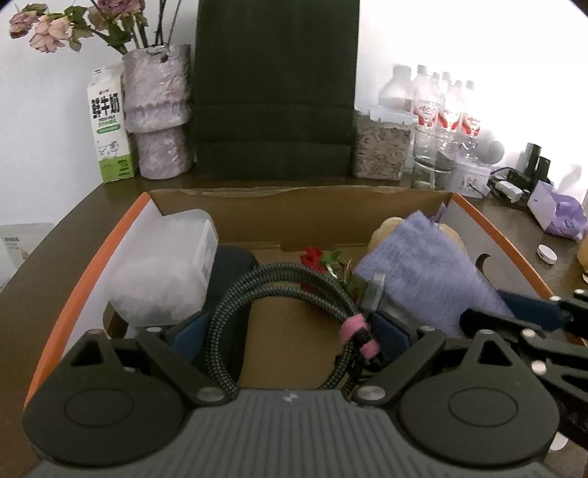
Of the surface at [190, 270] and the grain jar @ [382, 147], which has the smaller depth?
The surface at [190, 270].
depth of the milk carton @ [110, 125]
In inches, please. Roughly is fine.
About 16 inches.
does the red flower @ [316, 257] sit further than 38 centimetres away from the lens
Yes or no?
No.
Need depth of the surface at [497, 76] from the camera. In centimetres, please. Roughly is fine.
About 41 centimetres.
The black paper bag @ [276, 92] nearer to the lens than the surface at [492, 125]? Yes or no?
Yes.
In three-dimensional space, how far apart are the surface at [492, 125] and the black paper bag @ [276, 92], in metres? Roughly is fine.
About 0.52 metres.
